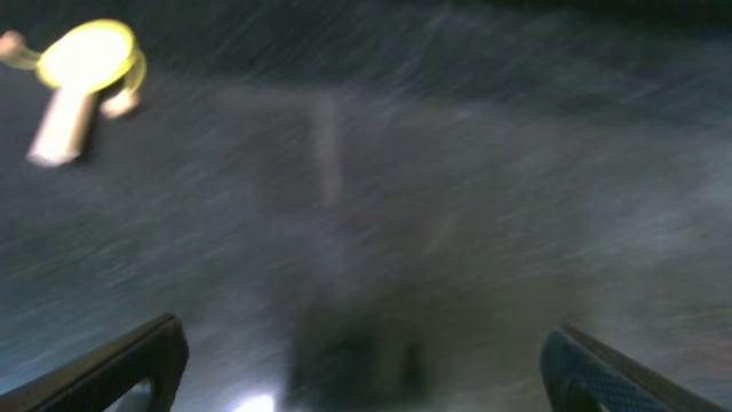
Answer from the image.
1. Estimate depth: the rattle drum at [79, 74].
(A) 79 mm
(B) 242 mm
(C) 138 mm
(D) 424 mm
B
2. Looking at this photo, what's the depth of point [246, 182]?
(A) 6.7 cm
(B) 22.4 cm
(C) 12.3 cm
B
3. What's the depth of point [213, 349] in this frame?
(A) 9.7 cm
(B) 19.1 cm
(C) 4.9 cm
B
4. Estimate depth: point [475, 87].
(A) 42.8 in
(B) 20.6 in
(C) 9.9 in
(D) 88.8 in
C
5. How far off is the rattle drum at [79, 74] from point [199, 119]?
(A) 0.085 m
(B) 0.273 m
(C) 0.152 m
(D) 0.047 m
A
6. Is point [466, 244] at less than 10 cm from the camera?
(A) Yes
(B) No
B
